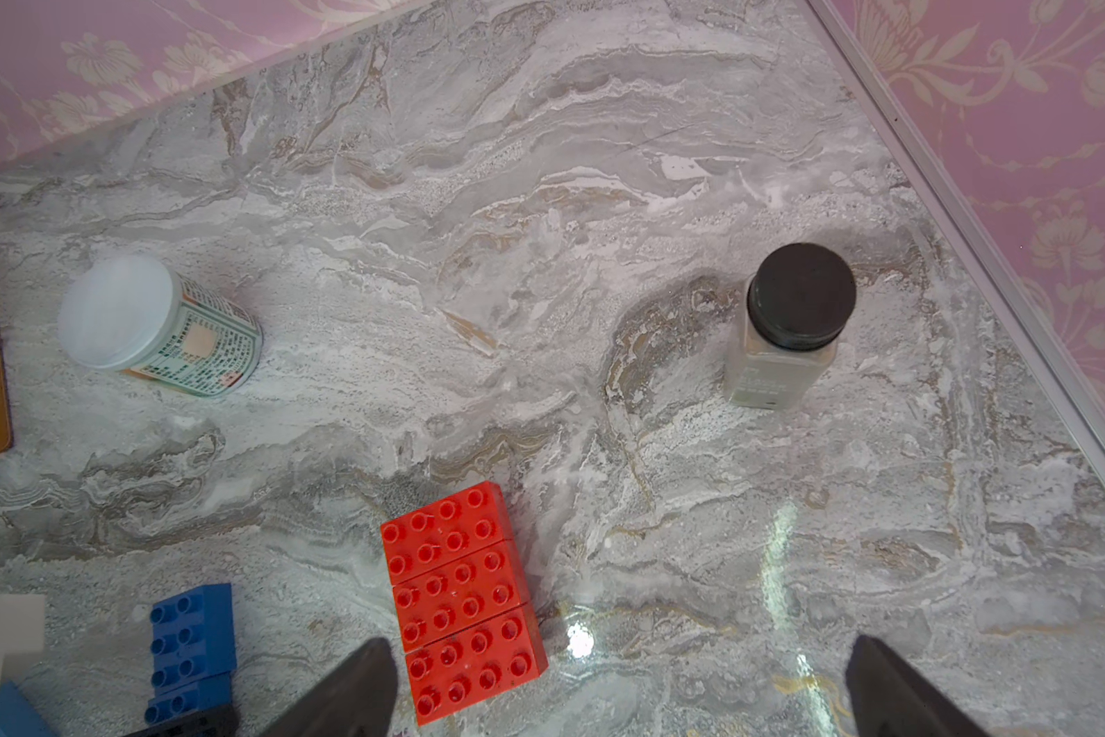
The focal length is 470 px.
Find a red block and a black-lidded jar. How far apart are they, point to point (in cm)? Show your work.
Red block: pixel (471, 666), depth ≈ 23.3 cm
Black-lidded jar: pixel (794, 313), depth ≈ 19.5 cm
Offset in the image plane ≈ 21.5 cm
Depth offset = 23.3 − 19.5 = 3.8 cm
Total distance = √(offset in the image plane² + depth offset²) = √(21.5² + 3.8²) = 21.8 cm
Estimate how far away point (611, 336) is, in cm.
31.5
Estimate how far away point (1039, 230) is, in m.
0.323
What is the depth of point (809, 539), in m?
0.270
